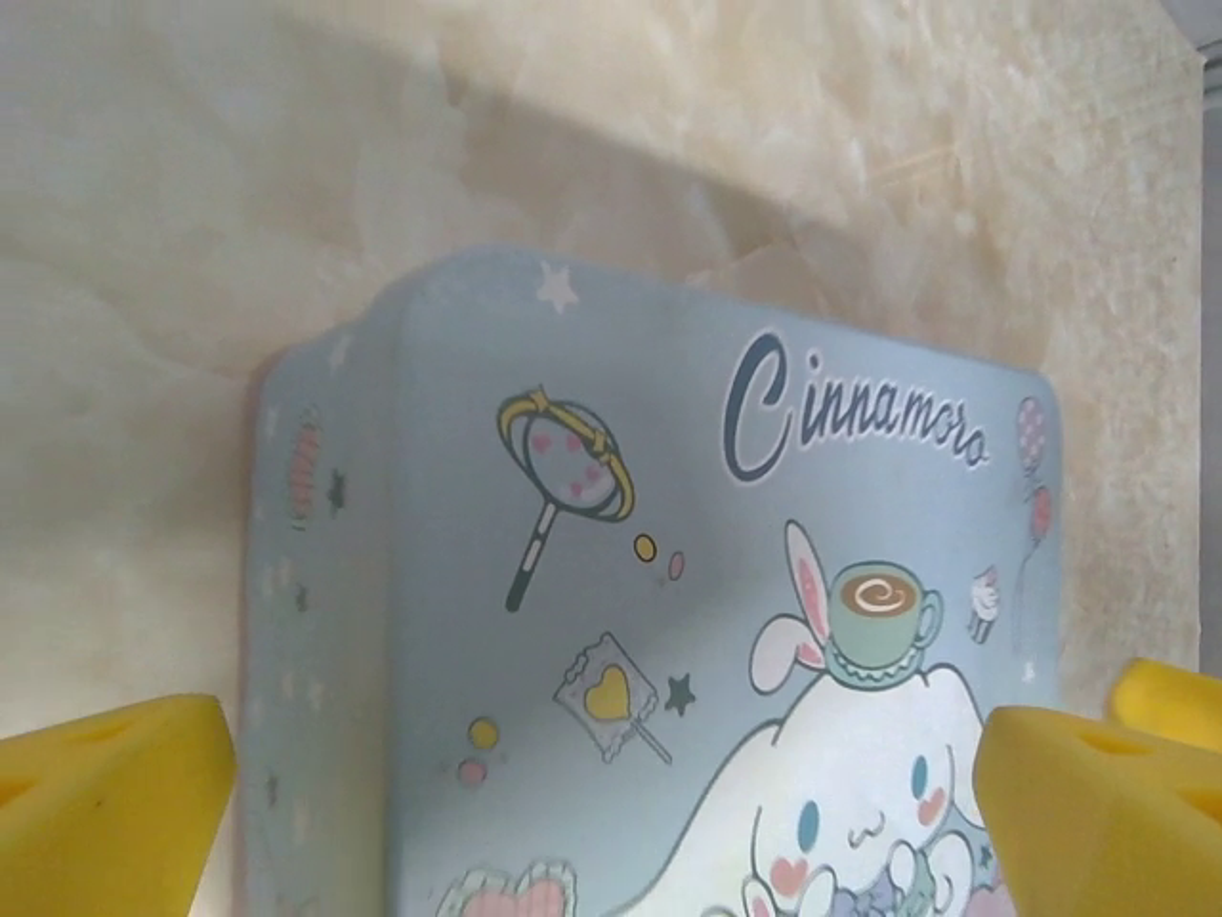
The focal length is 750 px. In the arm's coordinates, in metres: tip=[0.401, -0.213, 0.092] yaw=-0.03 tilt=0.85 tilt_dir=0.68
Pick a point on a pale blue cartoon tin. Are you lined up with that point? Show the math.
Pale blue cartoon tin: pixel (694, 564)
Going straight down, the gripper lands at: (599, 737)
Error right in the image ≈ 0.015 m
Error up in the image ≈ 0.020 m
Image right, in the arm's axes = (cos(yaw), sin(yaw)) = (cos(-0.03), sin(-0.03)) = (1.000, -0.030)
Image up, in the arm's axes = (-sin(yaw), cos(yaw)) = (0.030, 1.000)
Move = error right * image right + error up * image up = 0.015 * (1.000, -0.030) + 0.020 * (0.030, 1.000) = (0.016, 0.020) m
Target = tip + move = (0.401, -0.213) + (0.016, 0.020) = (0.417, -0.193) m
Length of the move = sqrt(0.016^2 + 0.020^2) = 0.026 m
Lined up (within 0.02 m)? 0.026 >= 0.02, so no
